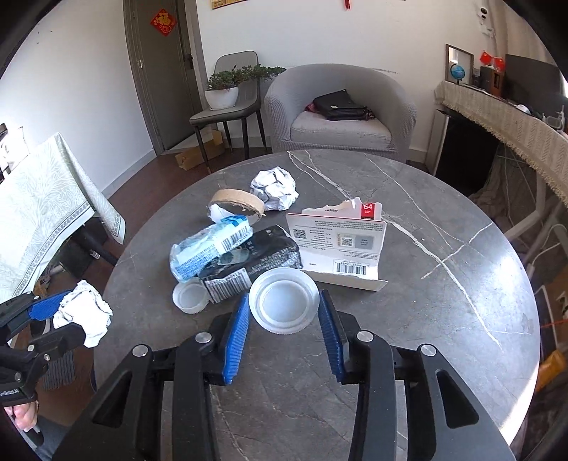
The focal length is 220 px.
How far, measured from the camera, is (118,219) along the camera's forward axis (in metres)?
0.540

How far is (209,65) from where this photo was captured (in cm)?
121.4

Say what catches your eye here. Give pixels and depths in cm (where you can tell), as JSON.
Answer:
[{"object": "table", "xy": [408, 248], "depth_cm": 18.3}, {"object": "tape core", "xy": [237, 201], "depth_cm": 19.6}, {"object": "card", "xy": [340, 248], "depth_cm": 17.0}, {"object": "clear lid", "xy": [283, 300]}, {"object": "small cap", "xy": [189, 295], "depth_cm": 16.7}]

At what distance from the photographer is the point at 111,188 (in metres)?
1.513

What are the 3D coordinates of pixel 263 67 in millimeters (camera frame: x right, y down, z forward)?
(-121, -1064, 1039)

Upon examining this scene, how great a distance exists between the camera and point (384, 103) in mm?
864

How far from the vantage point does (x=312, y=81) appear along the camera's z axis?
107.2cm

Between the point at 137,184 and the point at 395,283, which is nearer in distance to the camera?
the point at 395,283

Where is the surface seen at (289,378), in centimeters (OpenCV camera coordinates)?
(0.4, 8.9, 11.8)

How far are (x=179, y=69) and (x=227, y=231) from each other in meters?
2.768

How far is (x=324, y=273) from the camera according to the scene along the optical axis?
0.161 metres

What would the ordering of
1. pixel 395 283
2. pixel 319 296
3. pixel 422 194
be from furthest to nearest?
pixel 422 194 → pixel 395 283 → pixel 319 296

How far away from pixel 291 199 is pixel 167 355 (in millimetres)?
189

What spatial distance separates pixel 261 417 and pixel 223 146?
1.847 m

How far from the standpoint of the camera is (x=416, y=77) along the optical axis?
947mm

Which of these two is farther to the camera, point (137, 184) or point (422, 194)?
point (137, 184)

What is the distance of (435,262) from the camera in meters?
0.167

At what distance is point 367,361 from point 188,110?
2.871 meters
